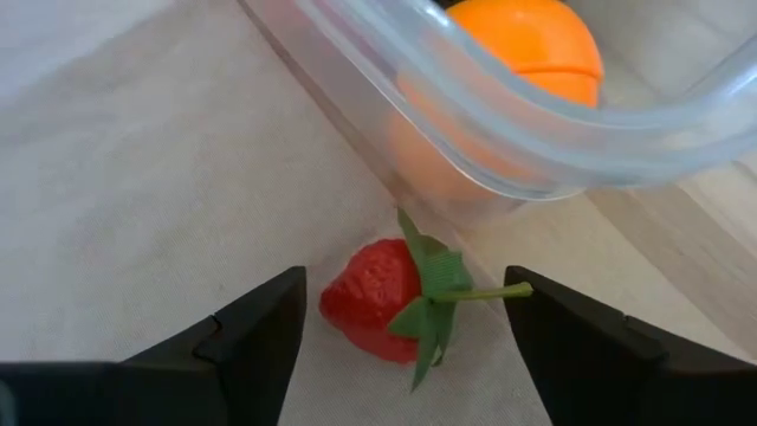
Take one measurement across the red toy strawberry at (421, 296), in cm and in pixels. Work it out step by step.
True size: about 3.6 cm
Edges: (371, 353), (459, 255)
Size in the image = sqrt((459 - 371)^2 + (353 - 255)^2) = 132 px
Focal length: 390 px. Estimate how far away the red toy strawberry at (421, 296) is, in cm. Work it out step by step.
Depth = focal length * true size / size in the image = 390 * 3.6 / 132 = 10.6 cm
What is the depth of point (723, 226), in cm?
12.9
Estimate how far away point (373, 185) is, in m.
0.131
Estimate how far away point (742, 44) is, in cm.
15.1
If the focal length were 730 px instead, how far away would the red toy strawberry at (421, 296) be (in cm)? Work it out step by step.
Depth = focal length * true size / size in the image = 730 * 3.6 / 132 = 19.9 cm
